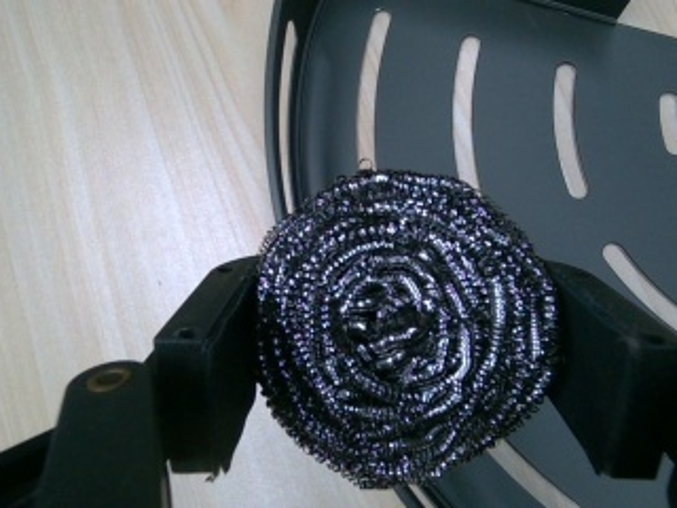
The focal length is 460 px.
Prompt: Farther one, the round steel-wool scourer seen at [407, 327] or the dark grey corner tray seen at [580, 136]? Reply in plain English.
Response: Of the round steel-wool scourer seen at [407, 327] and the dark grey corner tray seen at [580, 136], the more remote from the camera is the dark grey corner tray.

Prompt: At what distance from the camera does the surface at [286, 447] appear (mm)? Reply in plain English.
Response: The surface at [286, 447] sits 181 mm from the camera.

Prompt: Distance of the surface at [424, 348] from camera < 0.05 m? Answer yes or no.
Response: no

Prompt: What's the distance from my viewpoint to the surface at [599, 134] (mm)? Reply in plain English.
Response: In this image, the depth of the surface at [599, 134] is roughly 179 mm.

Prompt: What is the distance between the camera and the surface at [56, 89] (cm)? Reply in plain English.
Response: The estimated depth of the surface at [56, 89] from the camera is 22.2 cm.

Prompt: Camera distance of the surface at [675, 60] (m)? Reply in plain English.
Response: Looking through the camera, the surface at [675, 60] is about 0.178 m away.

